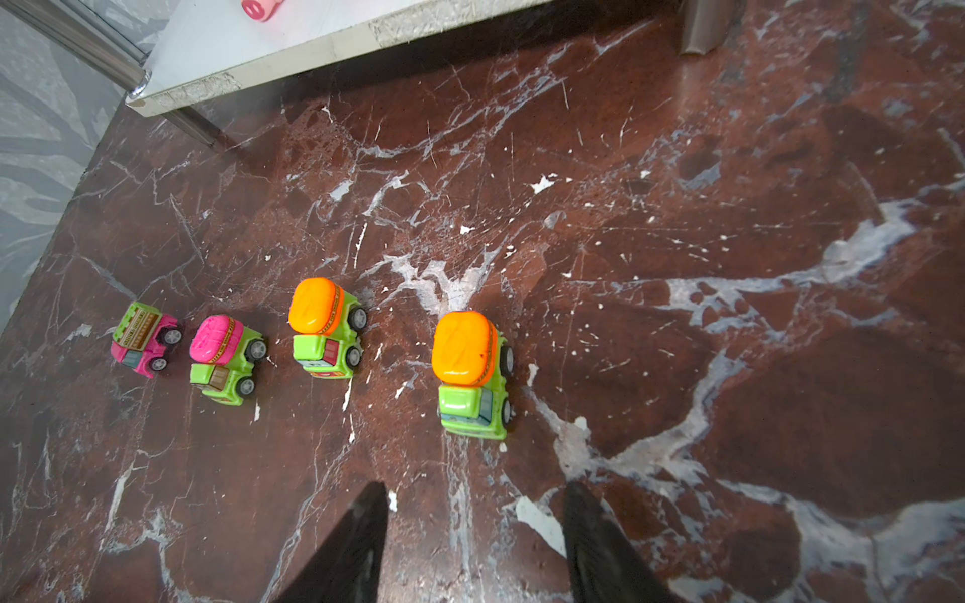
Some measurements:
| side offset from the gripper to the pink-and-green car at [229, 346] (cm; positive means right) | -15 |
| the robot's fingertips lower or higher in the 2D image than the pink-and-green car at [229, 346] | lower |
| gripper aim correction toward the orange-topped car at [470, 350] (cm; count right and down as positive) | (0, -1) |
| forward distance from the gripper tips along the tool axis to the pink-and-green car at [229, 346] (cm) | 12 |
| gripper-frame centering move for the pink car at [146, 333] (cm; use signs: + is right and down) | (-25, 5) |
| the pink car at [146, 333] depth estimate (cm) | 26 |
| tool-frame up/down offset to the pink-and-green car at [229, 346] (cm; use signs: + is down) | 3 |
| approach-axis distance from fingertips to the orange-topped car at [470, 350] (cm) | 5 |
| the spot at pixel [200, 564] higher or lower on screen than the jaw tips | lower |
